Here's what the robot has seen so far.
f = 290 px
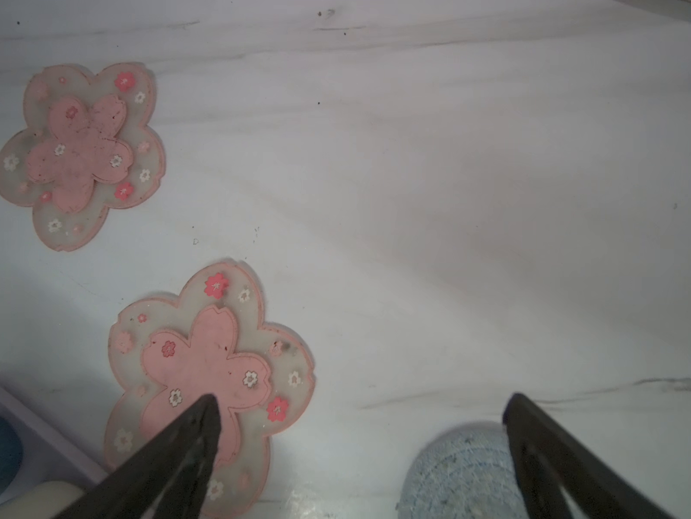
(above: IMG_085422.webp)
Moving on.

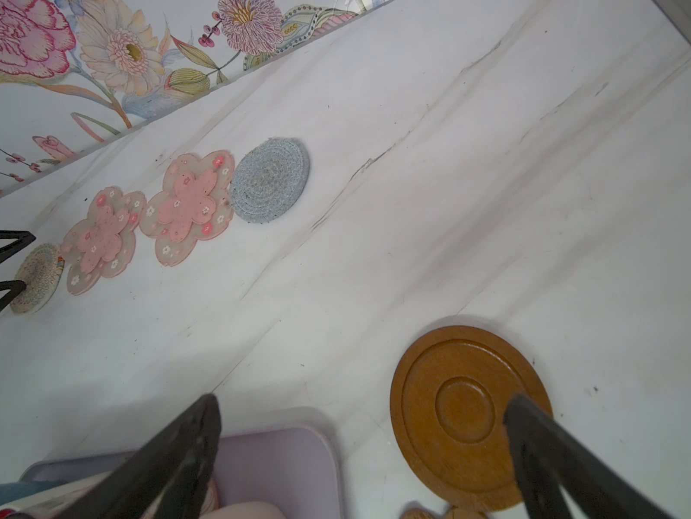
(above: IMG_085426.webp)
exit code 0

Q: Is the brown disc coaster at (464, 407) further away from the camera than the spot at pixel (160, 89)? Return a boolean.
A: False
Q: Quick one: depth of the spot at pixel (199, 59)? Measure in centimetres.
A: 44.9 cm
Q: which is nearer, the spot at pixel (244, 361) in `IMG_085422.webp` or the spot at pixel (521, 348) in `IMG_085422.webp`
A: The spot at pixel (521, 348) in `IMG_085422.webp`
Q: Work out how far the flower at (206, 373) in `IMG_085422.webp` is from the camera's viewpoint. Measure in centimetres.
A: 21.4 cm
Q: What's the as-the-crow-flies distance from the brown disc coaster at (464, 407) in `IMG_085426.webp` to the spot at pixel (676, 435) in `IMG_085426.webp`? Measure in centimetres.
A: 12.1 cm
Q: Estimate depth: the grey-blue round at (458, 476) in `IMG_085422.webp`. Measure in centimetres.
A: 18.0 cm
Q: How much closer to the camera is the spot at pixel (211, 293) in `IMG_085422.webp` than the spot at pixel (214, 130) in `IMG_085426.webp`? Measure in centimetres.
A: 19.8 cm
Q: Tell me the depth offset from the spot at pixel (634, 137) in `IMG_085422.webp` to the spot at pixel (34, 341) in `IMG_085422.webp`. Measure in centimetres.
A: 6.1 cm
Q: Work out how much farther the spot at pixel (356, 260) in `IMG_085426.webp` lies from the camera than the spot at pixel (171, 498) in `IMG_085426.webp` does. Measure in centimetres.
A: 19.8 cm
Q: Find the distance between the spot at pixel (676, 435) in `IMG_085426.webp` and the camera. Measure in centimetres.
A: 17.2 cm
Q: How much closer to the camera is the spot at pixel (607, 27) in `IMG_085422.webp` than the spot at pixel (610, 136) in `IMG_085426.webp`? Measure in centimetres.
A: 3.7 cm
